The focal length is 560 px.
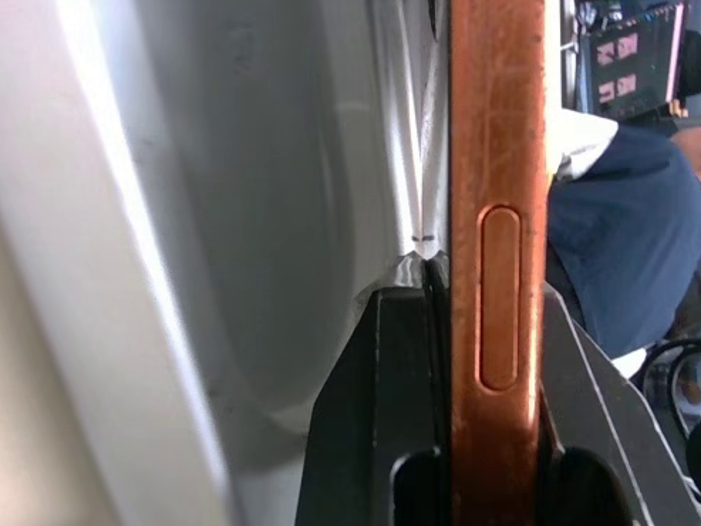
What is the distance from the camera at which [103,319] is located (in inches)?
3.30

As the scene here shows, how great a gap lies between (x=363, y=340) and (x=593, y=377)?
0.029 m

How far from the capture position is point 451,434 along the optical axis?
0.059 metres

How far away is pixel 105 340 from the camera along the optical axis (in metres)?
0.084

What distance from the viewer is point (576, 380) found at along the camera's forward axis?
0.216 ft

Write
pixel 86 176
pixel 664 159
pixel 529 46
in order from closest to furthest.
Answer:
1. pixel 529 46
2. pixel 86 176
3. pixel 664 159

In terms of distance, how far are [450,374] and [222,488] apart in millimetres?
44

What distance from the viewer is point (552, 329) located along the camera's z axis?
0.239 ft

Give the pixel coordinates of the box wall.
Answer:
[222, 179]

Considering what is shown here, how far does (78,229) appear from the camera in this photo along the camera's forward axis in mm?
80

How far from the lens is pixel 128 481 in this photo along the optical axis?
8.8 cm

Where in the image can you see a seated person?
[650,250]

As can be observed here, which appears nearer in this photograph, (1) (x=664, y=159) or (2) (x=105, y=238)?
(2) (x=105, y=238)

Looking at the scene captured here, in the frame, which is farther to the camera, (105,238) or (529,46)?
(105,238)

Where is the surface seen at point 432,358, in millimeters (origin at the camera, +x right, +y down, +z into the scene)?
(10, 12, 68)

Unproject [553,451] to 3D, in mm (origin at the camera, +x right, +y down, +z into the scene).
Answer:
(21, 20, 58)

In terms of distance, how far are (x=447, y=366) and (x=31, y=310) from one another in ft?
0.196

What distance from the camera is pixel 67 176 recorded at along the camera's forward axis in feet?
0.254
